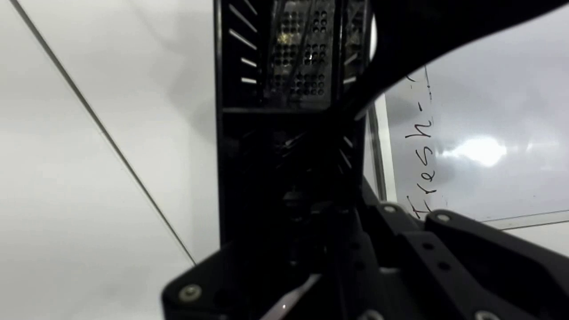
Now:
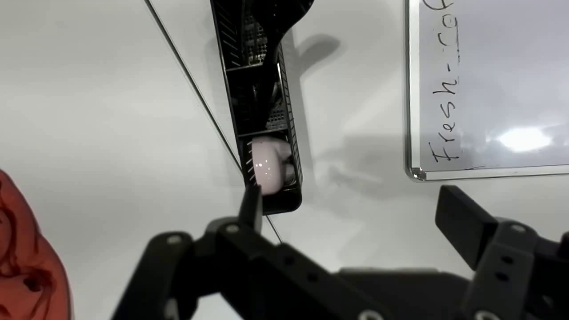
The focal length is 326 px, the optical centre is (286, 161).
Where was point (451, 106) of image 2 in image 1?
[428, 151]
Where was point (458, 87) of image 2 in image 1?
[434, 129]
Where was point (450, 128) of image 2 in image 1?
[429, 177]
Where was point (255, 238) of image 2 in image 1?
on the gripper
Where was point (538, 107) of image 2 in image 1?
[525, 146]
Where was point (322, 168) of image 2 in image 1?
hidden
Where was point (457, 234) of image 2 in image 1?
on the gripper
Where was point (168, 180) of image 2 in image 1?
[86, 266]
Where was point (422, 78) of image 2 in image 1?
[392, 120]
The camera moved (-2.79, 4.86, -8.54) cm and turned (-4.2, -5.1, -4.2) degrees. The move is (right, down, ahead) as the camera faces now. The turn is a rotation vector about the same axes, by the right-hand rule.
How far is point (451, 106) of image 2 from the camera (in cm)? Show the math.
In image 1: (428, 151)
Lens distortion: small
Without the rotation = (428, 151) rotated by (4.2, 5.1, 4.2) degrees = (466, 138)
Shift in y = 138 - 106 = 32 px
Pixels from centre = 138 - 161 = -23 px
Depth = (focal length * move down - pixels from centre * move ahead) / shift = (326 * 4.86 - (-23) * (-8.54)) / 32 = (1584.36 - 196.42) / 32 = 1387.94 / 32 = 43.4 cm
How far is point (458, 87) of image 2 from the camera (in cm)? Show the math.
In image 1: (434, 129)
Lens distortion: small
Without the rotation = (434, 129) rotated by (4.2, 5.1, 4.2) degrees = (475, 115)
Shift in y = 115 - 87 = 28 px
Pixels from centre = 115 - 161 = -46 px
Depth = (focal length * move down - pixels from centre * move ahead) / shift = (326 * 4.86 - (-46) * (-8.54)) / 28 = (1584.36 - 392.84) / 28 = 1191.52 / 28 = 42.6 cm
